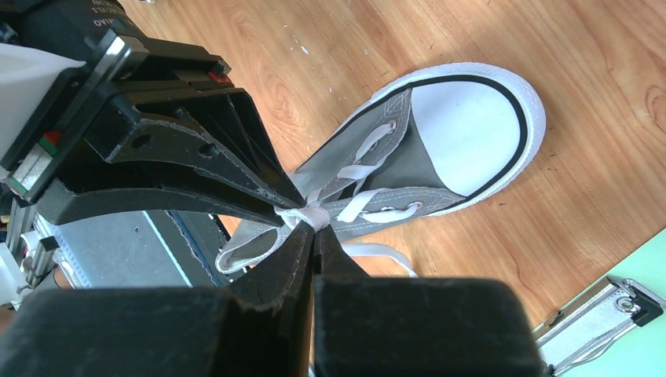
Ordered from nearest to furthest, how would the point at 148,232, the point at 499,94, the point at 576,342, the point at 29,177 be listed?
the point at 29,177
the point at 499,94
the point at 576,342
the point at 148,232

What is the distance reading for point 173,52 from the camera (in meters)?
0.15

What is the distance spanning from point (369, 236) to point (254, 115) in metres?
0.14

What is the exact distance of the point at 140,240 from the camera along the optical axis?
50.2cm

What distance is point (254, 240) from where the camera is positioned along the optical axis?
0.912ft

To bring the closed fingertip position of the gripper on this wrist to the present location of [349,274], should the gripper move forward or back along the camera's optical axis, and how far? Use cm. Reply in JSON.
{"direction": "back", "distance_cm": 6.3}

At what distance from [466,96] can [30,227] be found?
0.97m

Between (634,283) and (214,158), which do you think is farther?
(634,283)

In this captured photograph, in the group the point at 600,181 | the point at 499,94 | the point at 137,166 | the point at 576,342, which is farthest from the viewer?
the point at 576,342

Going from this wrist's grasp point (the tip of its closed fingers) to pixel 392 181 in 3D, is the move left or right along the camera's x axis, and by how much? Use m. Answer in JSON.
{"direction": "right", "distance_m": 0.044}

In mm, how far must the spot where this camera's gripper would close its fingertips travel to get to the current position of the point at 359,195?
63

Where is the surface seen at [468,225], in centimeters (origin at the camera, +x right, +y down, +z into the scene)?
(9.8, 2.8, 23.7)

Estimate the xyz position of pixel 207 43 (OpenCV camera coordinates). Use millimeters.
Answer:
(-117, -138, 322)

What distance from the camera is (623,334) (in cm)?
20.0

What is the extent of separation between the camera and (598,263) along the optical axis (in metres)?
0.20

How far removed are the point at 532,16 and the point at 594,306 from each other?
0.17 m

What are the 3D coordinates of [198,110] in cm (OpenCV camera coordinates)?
(-6.1, -3.6, 15.7)

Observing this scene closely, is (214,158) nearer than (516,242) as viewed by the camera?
Yes

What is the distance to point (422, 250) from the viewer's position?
0.26 metres

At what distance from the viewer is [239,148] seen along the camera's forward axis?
181 millimetres

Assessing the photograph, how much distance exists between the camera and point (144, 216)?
0.47m

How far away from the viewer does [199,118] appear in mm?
162

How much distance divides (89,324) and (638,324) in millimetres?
265

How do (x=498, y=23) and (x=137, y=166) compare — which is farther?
(x=498, y=23)

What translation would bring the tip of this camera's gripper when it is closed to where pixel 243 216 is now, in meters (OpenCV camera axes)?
(-0.044, -0.001, 0.044)

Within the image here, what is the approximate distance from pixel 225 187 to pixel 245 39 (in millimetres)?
176

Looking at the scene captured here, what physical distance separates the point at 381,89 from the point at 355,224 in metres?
0.09
